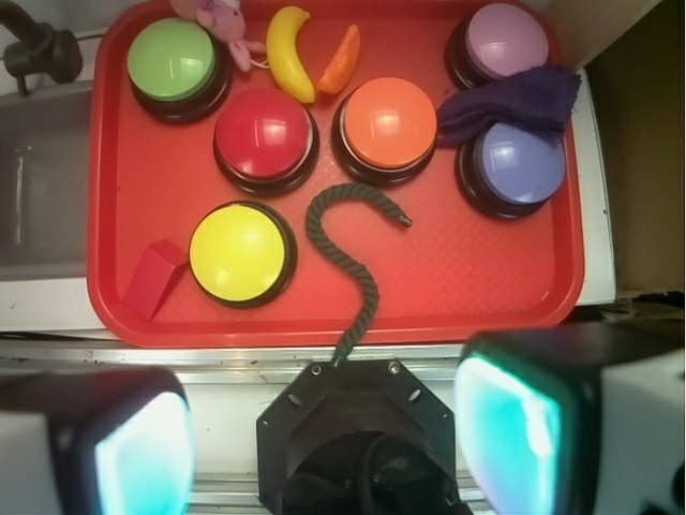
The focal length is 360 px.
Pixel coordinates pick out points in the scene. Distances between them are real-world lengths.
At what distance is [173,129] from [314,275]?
0.17 m

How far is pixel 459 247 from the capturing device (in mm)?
296

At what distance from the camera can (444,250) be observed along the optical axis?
0.971ft

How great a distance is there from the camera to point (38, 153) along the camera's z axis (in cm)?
29.5

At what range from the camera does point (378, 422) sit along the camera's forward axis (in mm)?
218

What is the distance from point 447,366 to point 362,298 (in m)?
0.09

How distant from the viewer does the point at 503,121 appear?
26.7 centimetres

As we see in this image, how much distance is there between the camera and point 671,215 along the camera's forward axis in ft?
0.81

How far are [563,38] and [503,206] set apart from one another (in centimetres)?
15.8

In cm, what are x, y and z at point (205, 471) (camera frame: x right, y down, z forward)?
(-9.9, 17.1, 28.0)

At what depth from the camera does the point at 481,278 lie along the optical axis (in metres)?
0.29

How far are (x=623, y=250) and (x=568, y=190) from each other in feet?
0.26

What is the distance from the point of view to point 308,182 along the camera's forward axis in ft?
0.97

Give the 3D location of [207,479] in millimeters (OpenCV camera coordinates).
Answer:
(-97, 177, 279)

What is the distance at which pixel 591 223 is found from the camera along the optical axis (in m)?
0.30

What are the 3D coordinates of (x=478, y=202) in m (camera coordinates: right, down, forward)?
(0.126, -0.050, 0.288)

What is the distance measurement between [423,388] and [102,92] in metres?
0.36

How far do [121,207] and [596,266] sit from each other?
415mm
